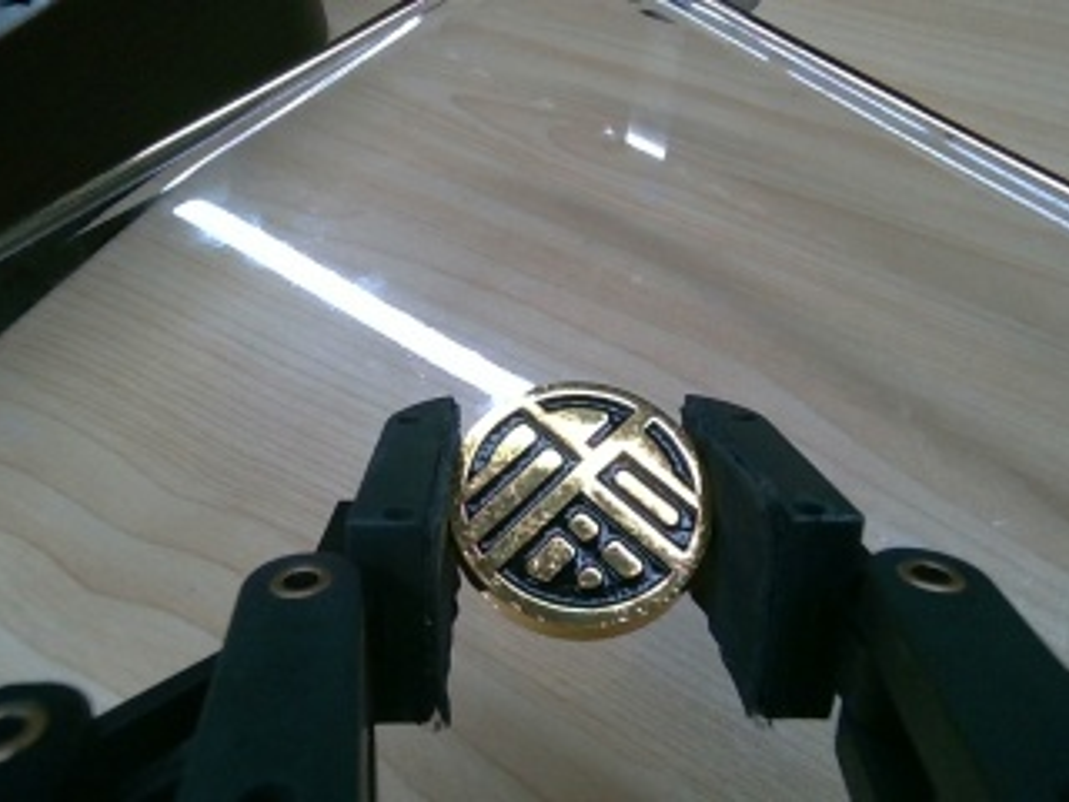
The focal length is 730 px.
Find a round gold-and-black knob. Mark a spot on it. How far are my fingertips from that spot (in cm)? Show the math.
Where the fingertips would meet: at (563, 443), depth ≈ 11.2 cm
Round gold-and-black knob: at (586, 486), depth ≈ 8.8 cm
Forward = object depth - fingertip depth = 8.8 - 11.2 = -2.4 cm
Right of the fingertips ≈ 0.1 cm
Down from the fingertips ≈ 0.4 cm
Total distance = √(forward² + right² + down²) = √((-2.4)² + 0.1² + 0.4²) = 2.4 cm
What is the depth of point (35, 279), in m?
0.209
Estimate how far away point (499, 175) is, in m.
0.231
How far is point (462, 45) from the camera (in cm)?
27.0
